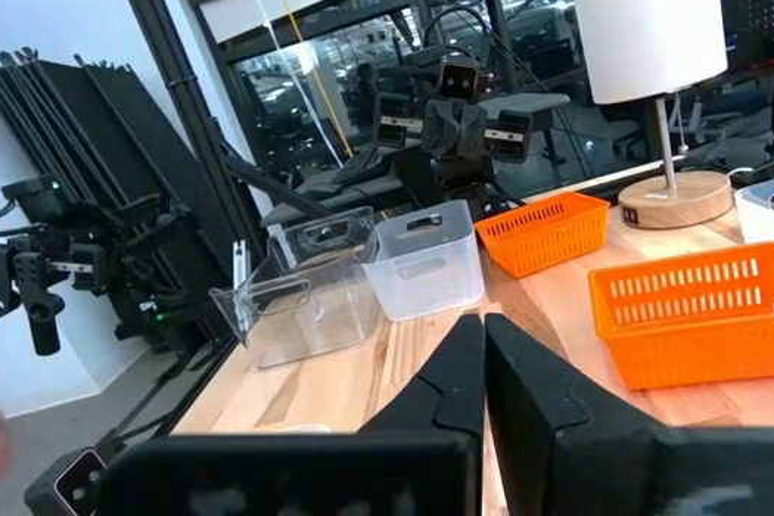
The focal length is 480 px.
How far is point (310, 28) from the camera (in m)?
3.615
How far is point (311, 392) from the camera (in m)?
0.489
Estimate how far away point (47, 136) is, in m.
2.465
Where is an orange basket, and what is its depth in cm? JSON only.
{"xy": [550, 230], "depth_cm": 59.6}
